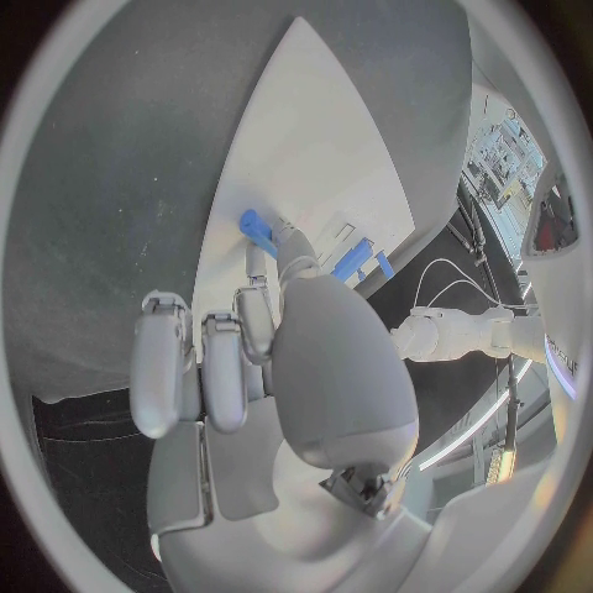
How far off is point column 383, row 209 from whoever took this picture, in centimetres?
18.2

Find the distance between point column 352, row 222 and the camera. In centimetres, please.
17.4

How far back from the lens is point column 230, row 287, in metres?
0.163

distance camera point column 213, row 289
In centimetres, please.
15.1

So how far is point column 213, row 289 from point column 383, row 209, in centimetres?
21.3

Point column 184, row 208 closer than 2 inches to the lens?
No.

